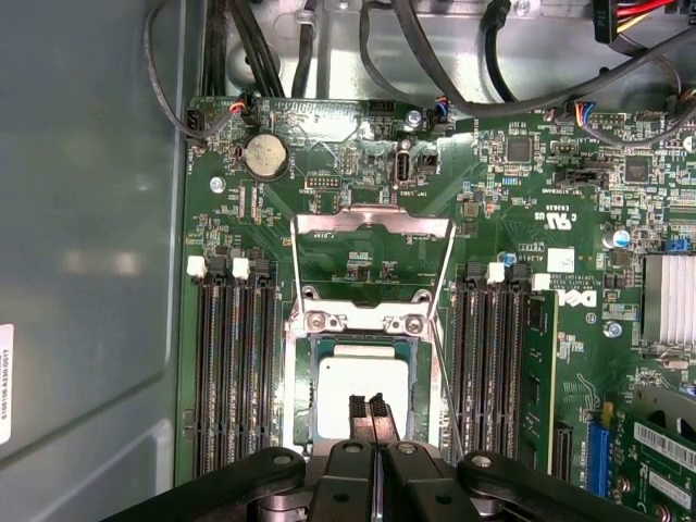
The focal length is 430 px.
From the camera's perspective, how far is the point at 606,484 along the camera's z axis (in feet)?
0.67

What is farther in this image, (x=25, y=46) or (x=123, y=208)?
(x=123, y=208)

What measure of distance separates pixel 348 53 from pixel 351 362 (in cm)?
16.1

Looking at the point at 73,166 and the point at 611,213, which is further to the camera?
the point at 611,213

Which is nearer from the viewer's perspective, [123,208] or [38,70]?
[38,70]

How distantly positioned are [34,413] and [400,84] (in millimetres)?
211

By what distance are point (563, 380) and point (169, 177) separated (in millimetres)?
217

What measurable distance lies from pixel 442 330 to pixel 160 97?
0.539 ft

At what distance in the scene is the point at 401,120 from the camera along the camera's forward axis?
0.21 m

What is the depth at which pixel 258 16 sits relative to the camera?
233 millimetres

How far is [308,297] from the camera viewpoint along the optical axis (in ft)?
0.69

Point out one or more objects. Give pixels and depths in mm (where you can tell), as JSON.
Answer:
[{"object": "green motherboard", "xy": [326, 163], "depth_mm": 214}, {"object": "cpu", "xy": [353, 394]}]

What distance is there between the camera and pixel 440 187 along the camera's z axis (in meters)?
0.21

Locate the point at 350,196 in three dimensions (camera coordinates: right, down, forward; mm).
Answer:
(2, -36, 214)

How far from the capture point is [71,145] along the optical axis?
0.437ft

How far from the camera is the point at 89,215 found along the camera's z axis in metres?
0.14

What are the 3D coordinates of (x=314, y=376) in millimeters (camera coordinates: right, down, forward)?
(-15, 52, 210)

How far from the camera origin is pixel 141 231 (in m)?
0.18
